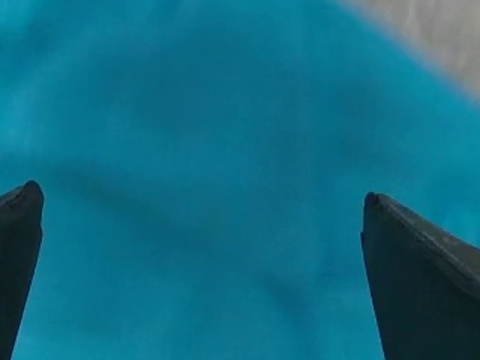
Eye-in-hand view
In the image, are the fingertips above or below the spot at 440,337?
The fingertips appear above the spot at 440,337 in the image.
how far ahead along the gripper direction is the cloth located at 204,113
About 6.8 centimeters, forward only.
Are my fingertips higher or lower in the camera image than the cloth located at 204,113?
In the camera image, the fingertips appear lower than the cloth located at 204,113.
